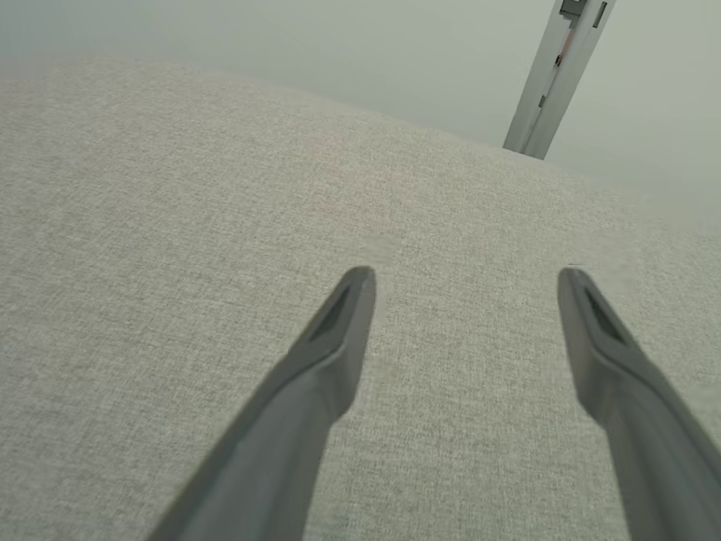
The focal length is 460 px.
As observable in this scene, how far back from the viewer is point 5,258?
229mm

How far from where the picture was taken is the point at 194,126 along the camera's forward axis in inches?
13.48

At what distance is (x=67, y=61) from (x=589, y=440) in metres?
0.472

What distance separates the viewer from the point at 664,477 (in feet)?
0.180

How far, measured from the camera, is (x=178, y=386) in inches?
7.62

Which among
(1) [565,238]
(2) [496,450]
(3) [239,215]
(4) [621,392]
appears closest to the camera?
(4) [621,392]

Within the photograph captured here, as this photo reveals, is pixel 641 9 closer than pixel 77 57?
No

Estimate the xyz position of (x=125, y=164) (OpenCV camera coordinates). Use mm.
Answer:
(-135, -63, 293)

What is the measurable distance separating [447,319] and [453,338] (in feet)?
0.040

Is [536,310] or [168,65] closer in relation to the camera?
[536,310]

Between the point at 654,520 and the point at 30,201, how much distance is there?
0.979ft

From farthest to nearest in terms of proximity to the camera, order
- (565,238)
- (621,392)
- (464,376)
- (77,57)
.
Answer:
(77,57) > (565,238) > (464,376) > (621,392)

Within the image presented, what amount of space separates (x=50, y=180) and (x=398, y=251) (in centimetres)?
19.2

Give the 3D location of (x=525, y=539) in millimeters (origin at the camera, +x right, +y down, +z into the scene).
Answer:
(62, 102, 163)

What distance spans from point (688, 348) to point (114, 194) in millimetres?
339

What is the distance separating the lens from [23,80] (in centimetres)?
36.8

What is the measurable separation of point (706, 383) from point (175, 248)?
292mm

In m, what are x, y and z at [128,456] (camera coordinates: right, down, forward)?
(-0.079, 0.064, 0.174)

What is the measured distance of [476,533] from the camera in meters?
0.164

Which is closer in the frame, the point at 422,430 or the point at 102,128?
the point at 422,430

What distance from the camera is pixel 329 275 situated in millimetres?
245

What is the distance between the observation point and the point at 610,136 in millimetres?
678

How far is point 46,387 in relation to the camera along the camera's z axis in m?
0.188
